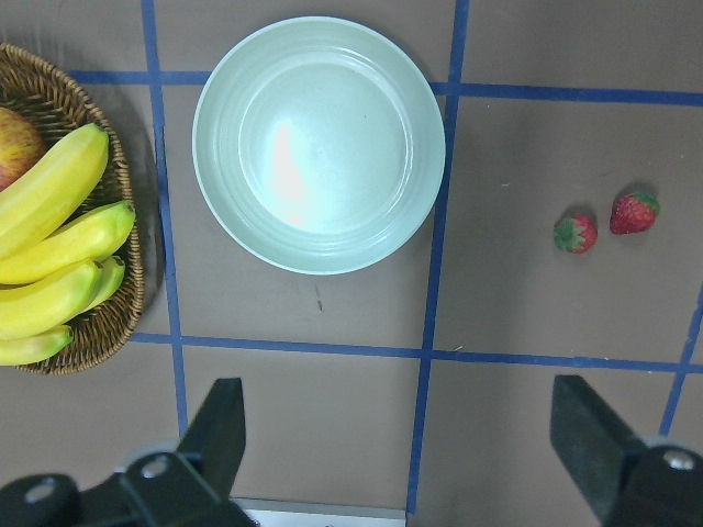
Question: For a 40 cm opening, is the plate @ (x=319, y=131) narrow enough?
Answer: yep

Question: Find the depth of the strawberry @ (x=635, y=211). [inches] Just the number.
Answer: 15.7

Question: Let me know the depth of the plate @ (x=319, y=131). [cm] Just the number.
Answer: 41.0

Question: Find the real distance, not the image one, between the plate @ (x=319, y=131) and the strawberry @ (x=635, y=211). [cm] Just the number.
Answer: 25.6

